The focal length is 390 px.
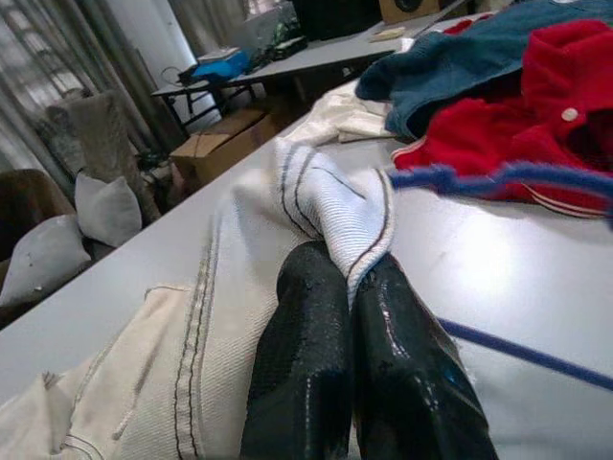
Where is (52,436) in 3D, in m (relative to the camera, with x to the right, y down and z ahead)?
(-0.204, 0.165, 0.303)

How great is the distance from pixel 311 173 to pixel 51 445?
1.093ft

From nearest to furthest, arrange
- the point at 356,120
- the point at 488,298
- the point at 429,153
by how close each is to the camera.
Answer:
the point at 488,298
the point at 429,153
the point at 356,120

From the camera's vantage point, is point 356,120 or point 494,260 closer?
point 494,260

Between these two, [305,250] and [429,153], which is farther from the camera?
[429,153]

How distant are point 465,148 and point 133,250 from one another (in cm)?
49.6

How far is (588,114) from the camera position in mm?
343

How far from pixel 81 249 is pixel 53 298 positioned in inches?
24.32

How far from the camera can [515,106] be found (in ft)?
1.404

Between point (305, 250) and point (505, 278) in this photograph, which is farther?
point (505, 278)

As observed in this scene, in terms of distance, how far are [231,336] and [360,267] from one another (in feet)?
0.140

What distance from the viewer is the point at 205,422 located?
0.294 feet

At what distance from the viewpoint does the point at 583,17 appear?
1.533ft

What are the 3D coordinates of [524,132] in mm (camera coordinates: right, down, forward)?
(205, -91, 368)

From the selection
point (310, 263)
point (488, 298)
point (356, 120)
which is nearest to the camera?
point (310, 263)

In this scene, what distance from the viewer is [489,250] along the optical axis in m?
0.348

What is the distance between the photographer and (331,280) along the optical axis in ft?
0.230

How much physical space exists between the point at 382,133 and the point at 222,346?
53.6 centimetres

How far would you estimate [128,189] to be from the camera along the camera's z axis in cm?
117.1

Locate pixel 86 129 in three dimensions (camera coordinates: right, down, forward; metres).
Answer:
(-0.713, -0.314, 1.225)

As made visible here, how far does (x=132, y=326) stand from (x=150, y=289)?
7.0 cm

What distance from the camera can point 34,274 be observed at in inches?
40.80

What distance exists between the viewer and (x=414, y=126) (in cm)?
50.1
